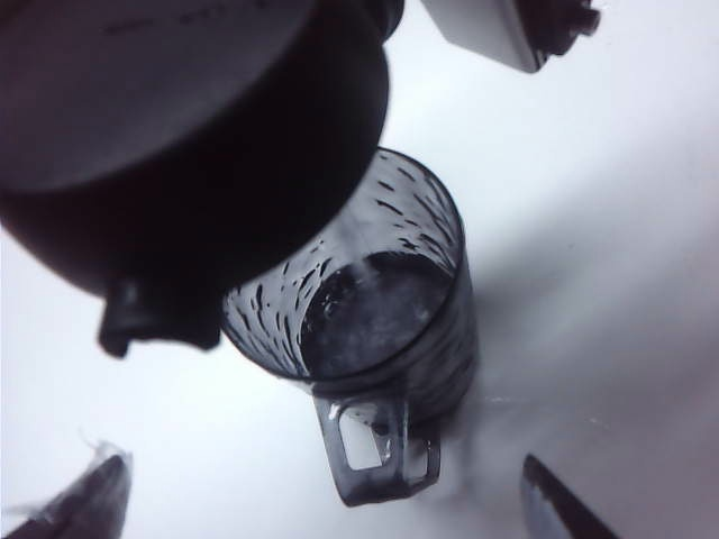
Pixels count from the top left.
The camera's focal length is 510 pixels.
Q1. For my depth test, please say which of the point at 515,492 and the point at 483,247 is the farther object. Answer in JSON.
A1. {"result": "point at 483,247"}

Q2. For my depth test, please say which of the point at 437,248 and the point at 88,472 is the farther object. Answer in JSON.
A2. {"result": "point at 88,472"}

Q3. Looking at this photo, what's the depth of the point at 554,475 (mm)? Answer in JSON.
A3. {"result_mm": 195}

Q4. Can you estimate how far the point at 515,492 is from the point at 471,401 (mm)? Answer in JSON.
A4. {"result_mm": 37}

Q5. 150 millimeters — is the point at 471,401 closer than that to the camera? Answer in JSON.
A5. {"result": false}

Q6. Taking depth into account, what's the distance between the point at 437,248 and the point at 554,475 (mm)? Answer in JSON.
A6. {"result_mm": 97}

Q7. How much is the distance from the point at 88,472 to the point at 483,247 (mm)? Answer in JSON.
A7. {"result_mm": 217}

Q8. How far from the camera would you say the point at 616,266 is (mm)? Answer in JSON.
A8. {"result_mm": 223}

